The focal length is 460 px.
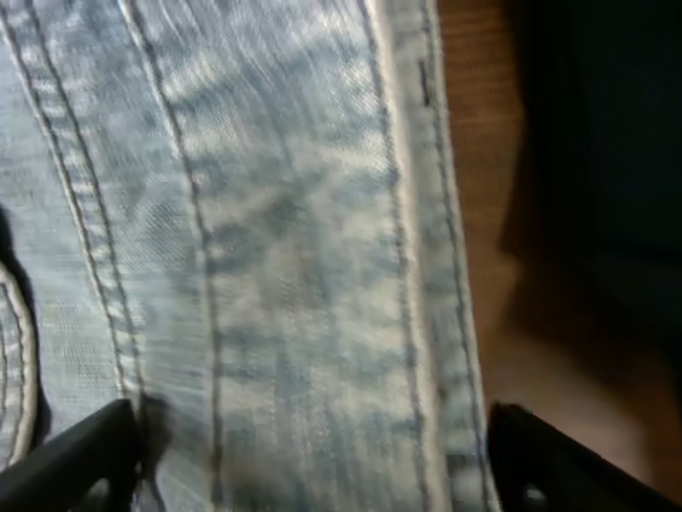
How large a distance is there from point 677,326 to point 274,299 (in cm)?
7.8

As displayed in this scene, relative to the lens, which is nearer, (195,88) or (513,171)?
(195,88)

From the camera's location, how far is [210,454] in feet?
0.300

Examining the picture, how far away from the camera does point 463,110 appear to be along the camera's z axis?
12.0 cm

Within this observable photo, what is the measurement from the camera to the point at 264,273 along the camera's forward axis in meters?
0.093

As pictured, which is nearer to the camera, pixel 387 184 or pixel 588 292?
pixel 387 184

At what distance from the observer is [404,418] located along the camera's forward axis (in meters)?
0.083

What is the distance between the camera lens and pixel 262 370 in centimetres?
9.1

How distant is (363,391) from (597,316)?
7.0 cm

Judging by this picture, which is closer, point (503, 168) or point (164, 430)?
point (164, 430)

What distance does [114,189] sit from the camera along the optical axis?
0.349 feet

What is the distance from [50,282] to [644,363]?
15.3 cm

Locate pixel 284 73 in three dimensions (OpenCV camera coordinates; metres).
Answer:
(-0.011, -0.035, 0.088)

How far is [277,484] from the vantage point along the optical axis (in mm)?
88

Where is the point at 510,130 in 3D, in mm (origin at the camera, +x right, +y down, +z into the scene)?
(43, -32, 118)

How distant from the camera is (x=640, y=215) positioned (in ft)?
0.309

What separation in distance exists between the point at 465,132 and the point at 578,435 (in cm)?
8.4
